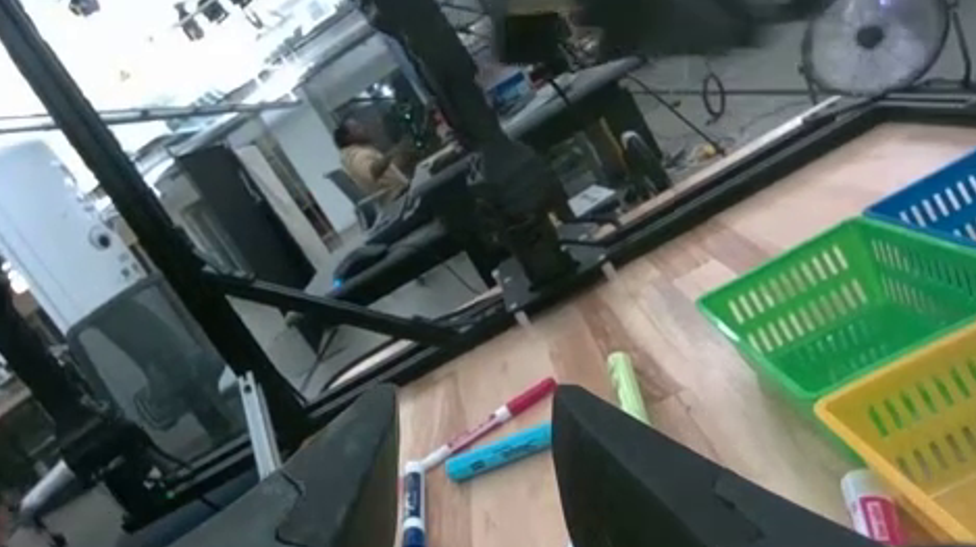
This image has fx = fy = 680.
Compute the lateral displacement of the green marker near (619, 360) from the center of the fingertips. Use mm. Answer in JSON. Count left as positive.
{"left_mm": -147}
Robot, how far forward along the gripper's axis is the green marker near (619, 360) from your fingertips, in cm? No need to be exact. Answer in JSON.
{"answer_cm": 37}
